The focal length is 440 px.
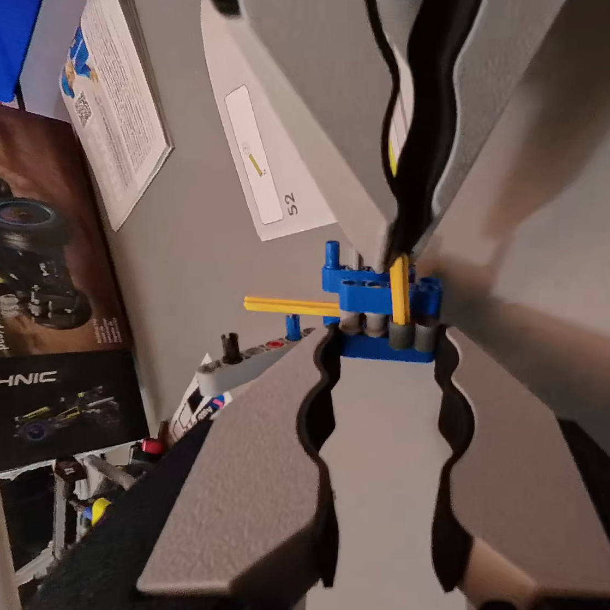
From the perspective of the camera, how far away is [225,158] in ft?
0.854

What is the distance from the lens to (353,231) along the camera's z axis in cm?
10.7

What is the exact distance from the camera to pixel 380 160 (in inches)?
3.52

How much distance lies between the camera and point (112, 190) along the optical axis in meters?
0.367

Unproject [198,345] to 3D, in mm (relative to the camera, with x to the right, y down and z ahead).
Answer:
(-61, 29, 291)

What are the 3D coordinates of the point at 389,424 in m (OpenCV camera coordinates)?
(0.037, 0.051, 0.174)

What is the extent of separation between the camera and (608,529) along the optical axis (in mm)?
58

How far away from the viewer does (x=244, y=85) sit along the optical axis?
216 millimetres

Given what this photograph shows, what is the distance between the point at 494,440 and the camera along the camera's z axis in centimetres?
8.0

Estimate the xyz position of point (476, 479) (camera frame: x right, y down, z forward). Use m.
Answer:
(0.032, 0.032, 0.071)

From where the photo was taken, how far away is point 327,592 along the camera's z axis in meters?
0.204

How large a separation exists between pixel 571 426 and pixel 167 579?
80 mm

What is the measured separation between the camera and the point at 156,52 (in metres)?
0.311
